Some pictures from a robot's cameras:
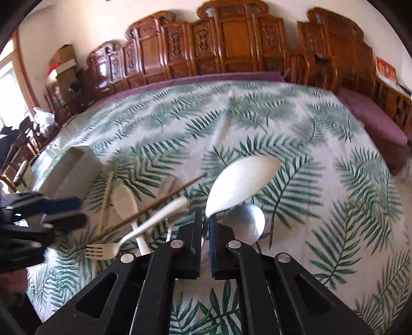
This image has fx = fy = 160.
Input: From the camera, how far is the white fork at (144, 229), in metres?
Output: 0.16
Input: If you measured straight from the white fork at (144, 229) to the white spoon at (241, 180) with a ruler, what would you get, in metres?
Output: 0.12
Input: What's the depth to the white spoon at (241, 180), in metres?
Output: 0.11
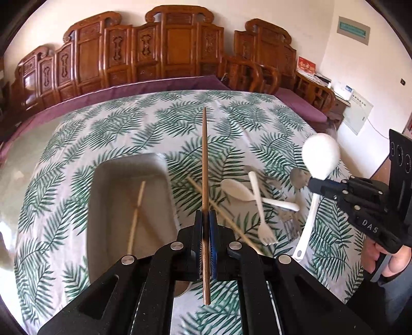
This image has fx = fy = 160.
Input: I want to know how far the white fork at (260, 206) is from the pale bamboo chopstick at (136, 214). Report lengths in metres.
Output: 0.20
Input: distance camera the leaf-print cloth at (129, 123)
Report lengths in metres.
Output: 0.38
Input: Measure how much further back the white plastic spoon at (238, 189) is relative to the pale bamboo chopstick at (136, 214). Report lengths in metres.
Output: 0.04
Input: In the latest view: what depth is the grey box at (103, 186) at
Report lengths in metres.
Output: 0.22
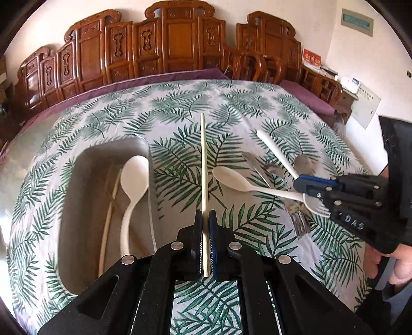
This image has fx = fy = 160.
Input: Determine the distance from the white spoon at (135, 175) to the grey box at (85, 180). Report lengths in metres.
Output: 0.09
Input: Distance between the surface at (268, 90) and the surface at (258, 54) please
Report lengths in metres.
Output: 0.25
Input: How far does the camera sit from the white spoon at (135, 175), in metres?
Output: 0.21
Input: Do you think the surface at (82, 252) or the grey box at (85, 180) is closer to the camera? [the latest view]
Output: surface at (82, 252)
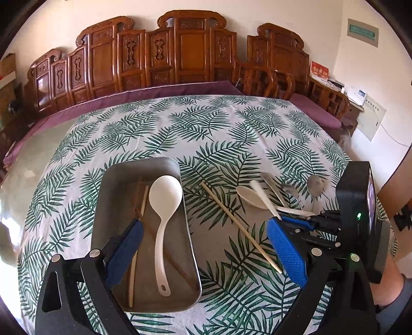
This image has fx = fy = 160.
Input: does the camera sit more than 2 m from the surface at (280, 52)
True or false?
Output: False.
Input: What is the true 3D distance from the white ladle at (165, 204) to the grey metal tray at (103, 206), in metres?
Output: 0.09
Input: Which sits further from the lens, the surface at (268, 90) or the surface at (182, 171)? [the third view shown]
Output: surface at (268, 90)
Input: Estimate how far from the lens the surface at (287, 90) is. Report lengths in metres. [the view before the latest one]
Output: 0.86
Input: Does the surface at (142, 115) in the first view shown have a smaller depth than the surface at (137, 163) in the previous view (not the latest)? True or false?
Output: False.
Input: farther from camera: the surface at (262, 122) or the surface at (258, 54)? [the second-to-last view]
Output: surface at (258, 54)
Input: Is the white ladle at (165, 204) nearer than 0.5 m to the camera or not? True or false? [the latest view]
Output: True.
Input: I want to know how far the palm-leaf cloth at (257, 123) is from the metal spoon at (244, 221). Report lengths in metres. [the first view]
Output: 0.20
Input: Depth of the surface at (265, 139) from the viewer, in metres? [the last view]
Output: 0.38
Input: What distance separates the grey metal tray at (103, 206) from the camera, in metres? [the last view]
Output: 0.19
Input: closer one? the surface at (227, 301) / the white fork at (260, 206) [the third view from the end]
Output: surface at (227, 301)
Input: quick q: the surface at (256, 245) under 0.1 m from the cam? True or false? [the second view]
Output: False.
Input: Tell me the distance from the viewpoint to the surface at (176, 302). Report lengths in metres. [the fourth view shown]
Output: 0.15
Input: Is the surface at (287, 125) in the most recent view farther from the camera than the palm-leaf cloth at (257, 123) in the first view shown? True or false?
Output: True.
